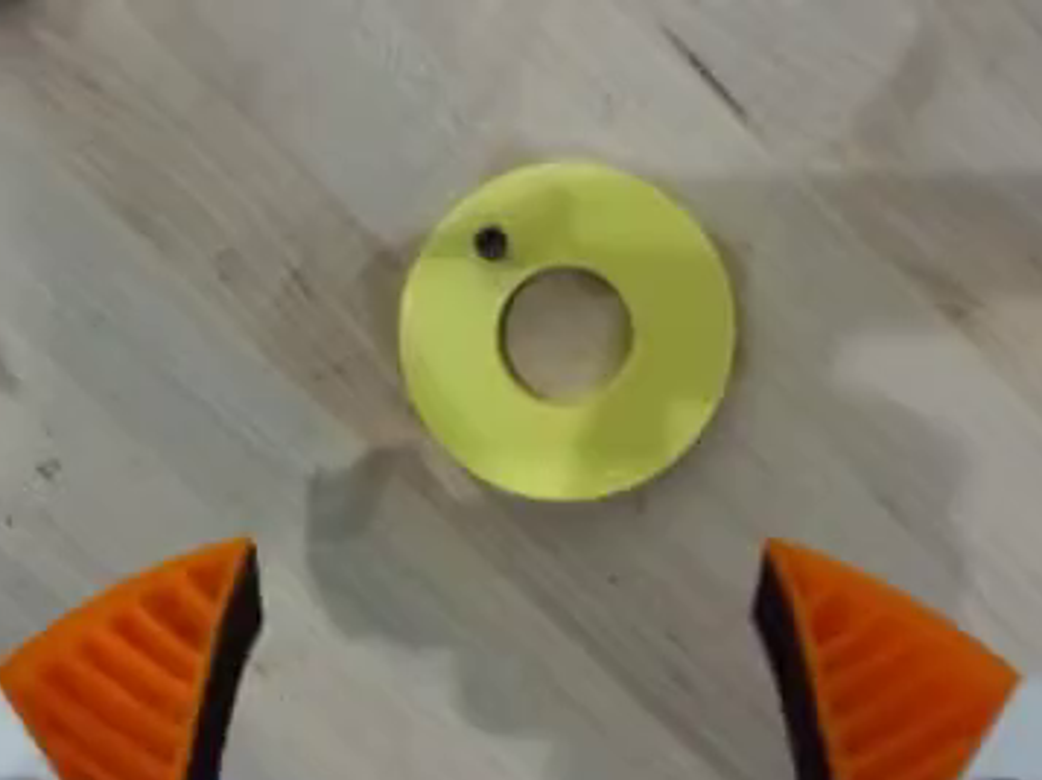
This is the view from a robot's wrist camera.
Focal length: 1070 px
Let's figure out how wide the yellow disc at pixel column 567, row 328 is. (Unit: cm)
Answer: about 8.8 centimeters
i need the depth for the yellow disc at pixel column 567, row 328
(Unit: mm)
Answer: about 295 millimeters
